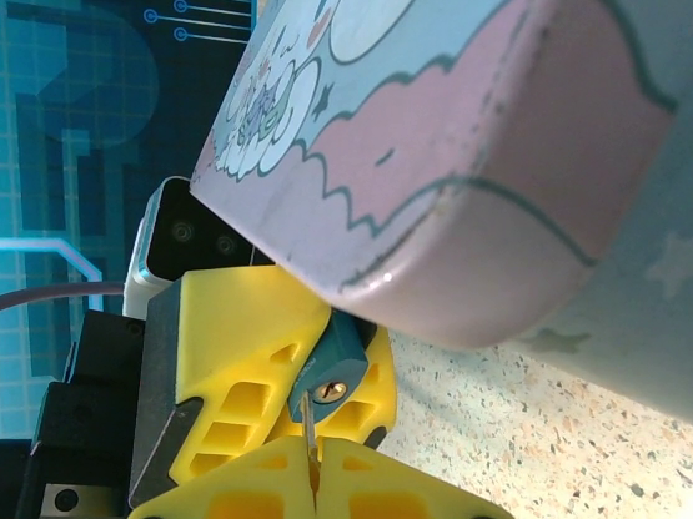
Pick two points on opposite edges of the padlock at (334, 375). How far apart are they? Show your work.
Real size ≈ 1.3 cm
Endpoints: (307, 360), (356, 387)
Size in pixels = √((356 - 307)² + (387 - 360)²) = 56 px
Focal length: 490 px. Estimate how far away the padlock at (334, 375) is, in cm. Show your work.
Distance = focal length · real size / size in pixels = 490 · 1.3 / 56 = 11.4 cm
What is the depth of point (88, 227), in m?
0.67
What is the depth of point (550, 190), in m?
0.04
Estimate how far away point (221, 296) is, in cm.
11.5
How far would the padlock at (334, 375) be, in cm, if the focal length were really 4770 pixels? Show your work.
Distance = focal length · real size / size in pixels = 4770 · 1.3 / 56 = 110.7 cm
